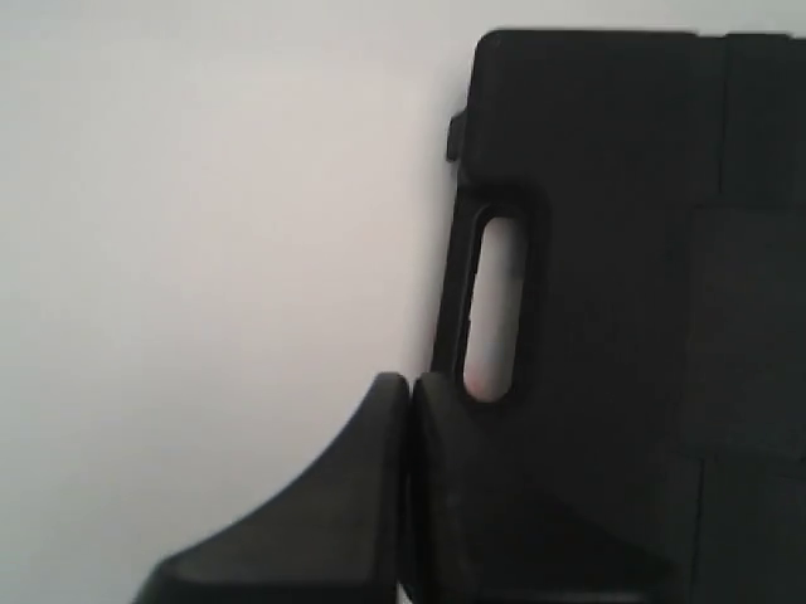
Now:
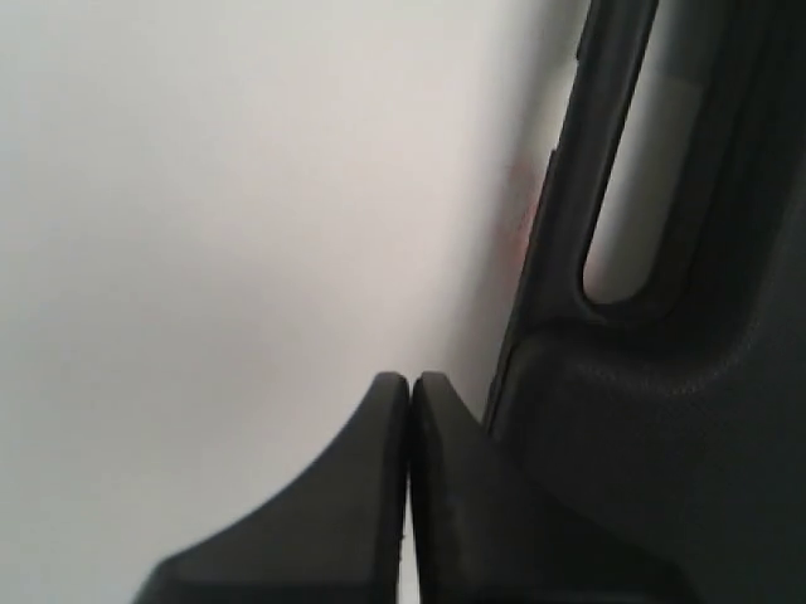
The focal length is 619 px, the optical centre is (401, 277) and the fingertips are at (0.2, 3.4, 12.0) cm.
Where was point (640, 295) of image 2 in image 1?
[503, 393]
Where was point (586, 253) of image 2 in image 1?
[462, 360]
